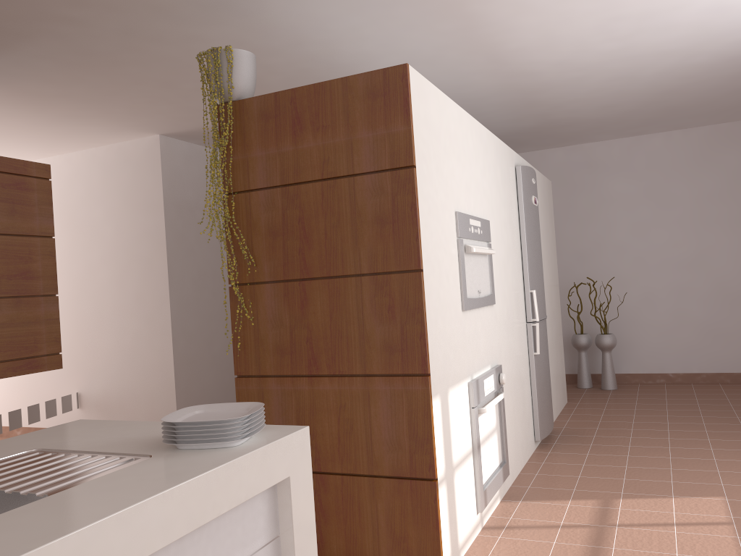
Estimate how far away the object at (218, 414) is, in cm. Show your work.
Endpoints: (163, 416), (263, 409)
True span ≈ 24.5 cm
Span in the image = √((263 − 163)² + (416 − 409)²) = 100 px
Focal length ≈ 640 px
Distance from the camera = focal length × true span / span in the image = 640 × 24.5 / 100 = 156.8 cm
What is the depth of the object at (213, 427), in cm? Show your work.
Endpoints: (163, 434), (265, 422)
True span ≈ 25.2 cm
Span in the image = √((265 − 163)² + (434 − 422)²) = 103 px
Distance from the camera = focal length × true span / span in the image = 640 × 25.2 / 103 = 156.6 cm
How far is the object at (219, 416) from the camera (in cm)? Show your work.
Endpoints: (162, 419), (264, 412)
True span ≈ 24.9 cm
Span in the image = √((264 − 162)² + (419 − 412)²) = 102 px
Distance from the camera = focal length × true span / span in the image = 640 × 24.9 / 102 = 156.2 cm
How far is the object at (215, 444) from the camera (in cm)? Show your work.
Endpoints: (172, 444), (259, 430)
True span ≈ 21.5 cm
Span in the image = √((259 − 172)² + (444 − 430)²) = 88 px
Distance from the camera = focal length × true span / span in the image = 640 × 21.5 / 88 = 156.4 cm
